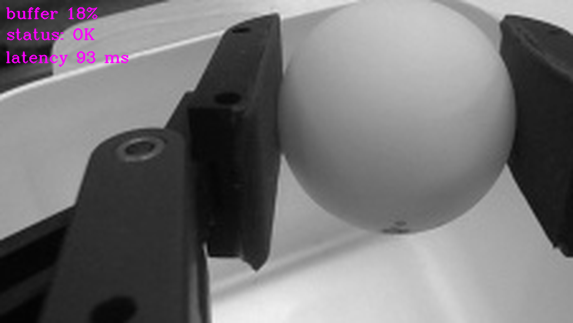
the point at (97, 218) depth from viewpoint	0.067 m
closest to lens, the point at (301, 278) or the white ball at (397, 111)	the white ball at (397, 111)
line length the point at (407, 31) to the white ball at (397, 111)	0.017 m
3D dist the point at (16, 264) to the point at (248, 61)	0.045 m
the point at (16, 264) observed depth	0.077 m
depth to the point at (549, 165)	0.087 m
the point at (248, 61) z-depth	0.095 m
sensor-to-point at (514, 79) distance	0.103 m
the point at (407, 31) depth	0.101 m
